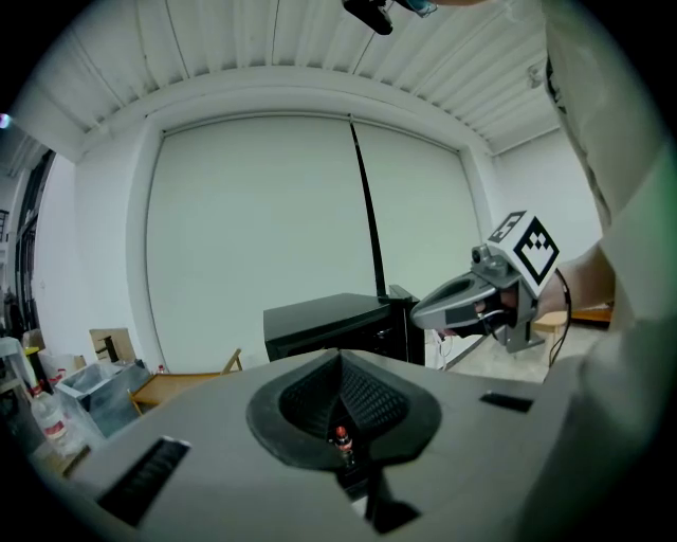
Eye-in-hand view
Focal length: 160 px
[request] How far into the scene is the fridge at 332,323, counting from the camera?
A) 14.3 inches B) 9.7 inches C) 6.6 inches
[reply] A
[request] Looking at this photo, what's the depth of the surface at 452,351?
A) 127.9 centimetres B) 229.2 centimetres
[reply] A
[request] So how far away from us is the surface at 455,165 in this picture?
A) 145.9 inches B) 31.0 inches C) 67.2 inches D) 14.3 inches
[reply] C
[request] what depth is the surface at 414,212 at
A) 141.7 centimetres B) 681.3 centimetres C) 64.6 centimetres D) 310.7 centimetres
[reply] A
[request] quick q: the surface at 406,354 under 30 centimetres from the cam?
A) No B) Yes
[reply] A
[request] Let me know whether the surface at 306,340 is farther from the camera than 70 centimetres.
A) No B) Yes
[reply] A
